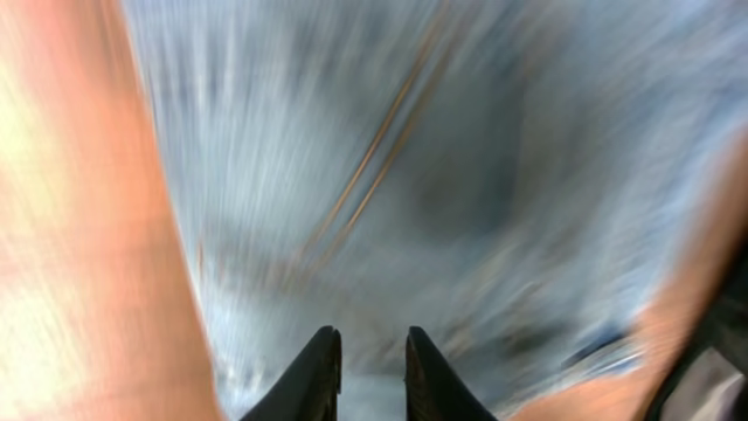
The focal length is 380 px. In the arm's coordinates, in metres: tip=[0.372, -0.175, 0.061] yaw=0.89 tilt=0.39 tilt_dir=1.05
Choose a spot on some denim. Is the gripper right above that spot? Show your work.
Denim: at (510, 247)
Spot straight below the gripper: (306, 229)
Gap right in the picture ≈ 0.113 m
Gap up in the picture ≈ -0.031 m
Picture right, in the arm's axes = (cos(yaw), sin(yaw)) = (cos(0.89), sin(0.89)) = (0.629, 0.777)
Picture up, in the arm's axes = (-sin(yaw), cos(yaw)) = (-0.777, 0.629)
Move = gap right × picture right + gap up × picture up = 0.113 × (0.629, 0.777) + (-0.031) × (-0.777, 0.629) = (0.095, 0.068) m
Target = tip + move = (0.372, -0.175) + (0.095, 0.068) = (0.467, -0.107) m
Distance to move = √(0.095² + 0.068²) = 0.117 m
Lined up (within 0.02 m)? 0.117 ≥ 0.02, so no
